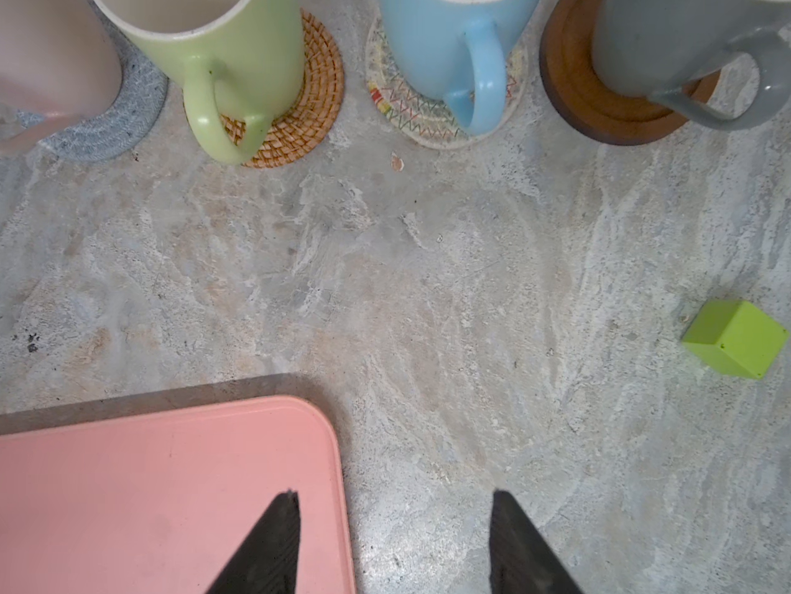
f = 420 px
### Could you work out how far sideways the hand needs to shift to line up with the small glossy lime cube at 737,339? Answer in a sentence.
I need to move sideways to line up with the small glossy lime cube at 737,339, and the move is 19.1 centimetres to the right.

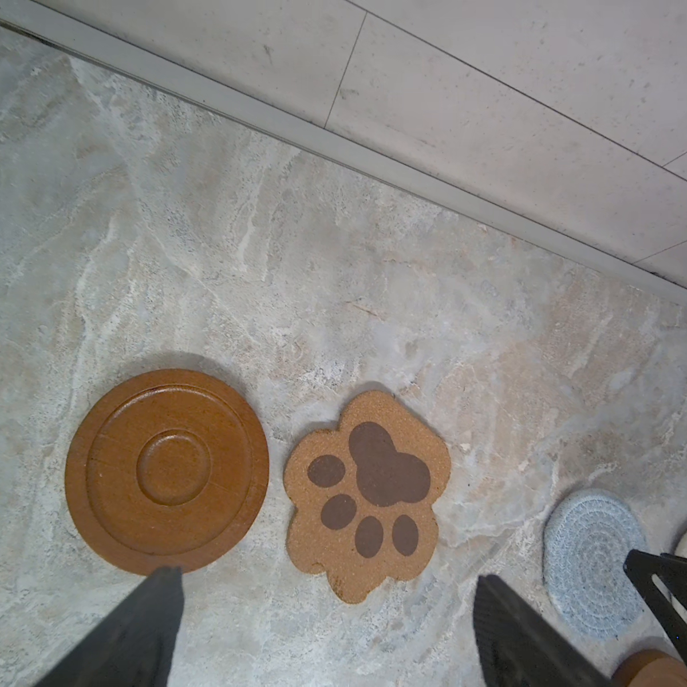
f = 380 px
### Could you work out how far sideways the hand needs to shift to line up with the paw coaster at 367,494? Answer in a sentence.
I need to move sideways to line up with the paw coaster at 367,494, and the move is 2.3 centimetres to the right.

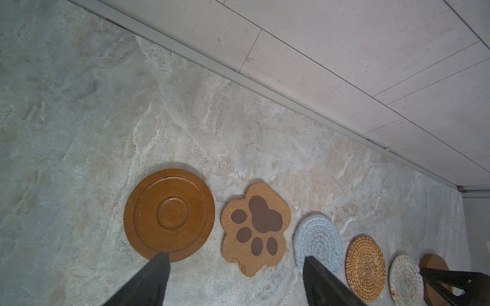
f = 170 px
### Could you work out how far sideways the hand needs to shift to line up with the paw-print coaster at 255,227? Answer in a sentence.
I need to move sideways to line up with the paw-print coaster at 255,227, and the move is 2.5 centimetres to the right.

